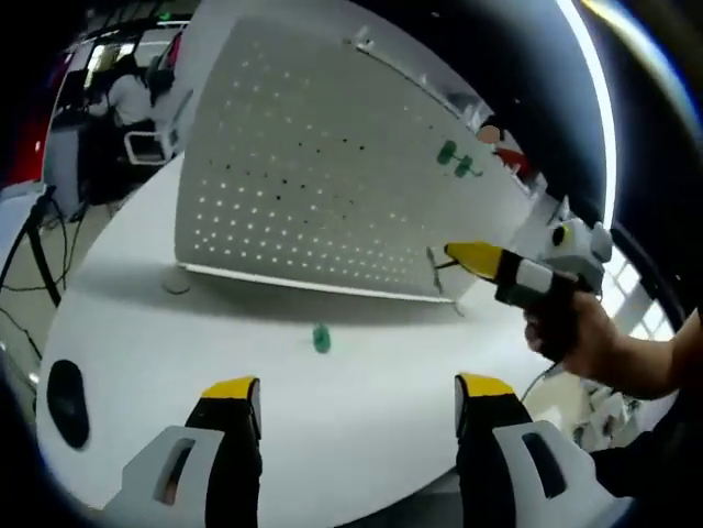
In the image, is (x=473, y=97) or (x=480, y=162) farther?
(x=473, y=97)

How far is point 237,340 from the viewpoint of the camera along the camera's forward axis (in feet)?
0.899

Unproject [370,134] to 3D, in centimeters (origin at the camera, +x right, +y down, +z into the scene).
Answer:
(2.0, -17.4, 26.8)

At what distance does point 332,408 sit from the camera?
0.863 ft

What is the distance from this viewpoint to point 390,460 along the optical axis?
0.228 meters

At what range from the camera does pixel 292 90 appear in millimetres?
201

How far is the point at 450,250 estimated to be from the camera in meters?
0.187

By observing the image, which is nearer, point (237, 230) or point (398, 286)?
point (237, 230)

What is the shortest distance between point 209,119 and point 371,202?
25.6cm

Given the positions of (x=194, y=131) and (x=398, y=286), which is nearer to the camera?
(x=194, y=131)

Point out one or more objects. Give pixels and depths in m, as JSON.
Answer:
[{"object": "white counter", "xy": [363, 384], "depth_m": 0.314}]

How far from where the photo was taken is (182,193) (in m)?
0.231

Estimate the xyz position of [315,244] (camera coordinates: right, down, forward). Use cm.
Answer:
(-6.3, -3.8, 36.3)

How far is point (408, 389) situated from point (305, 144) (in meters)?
0.387

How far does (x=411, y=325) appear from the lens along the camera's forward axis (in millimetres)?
478

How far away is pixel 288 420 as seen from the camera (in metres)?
0.224

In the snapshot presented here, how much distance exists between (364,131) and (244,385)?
0.962ft

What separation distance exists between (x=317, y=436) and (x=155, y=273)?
33.2 cm
